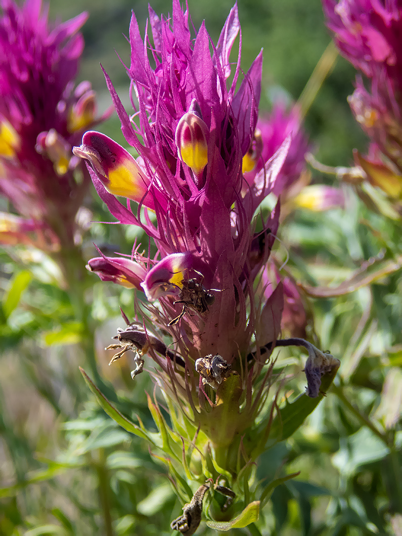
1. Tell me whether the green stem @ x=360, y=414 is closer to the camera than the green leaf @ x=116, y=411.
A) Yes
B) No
B
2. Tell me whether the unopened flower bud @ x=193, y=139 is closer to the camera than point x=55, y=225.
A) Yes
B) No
A
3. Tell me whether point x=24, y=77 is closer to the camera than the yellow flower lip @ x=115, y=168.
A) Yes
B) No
B
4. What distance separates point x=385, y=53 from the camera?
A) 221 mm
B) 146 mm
B
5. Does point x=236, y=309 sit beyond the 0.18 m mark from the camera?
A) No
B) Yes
A
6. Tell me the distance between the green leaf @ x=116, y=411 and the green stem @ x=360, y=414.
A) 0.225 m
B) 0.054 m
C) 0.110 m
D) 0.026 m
B
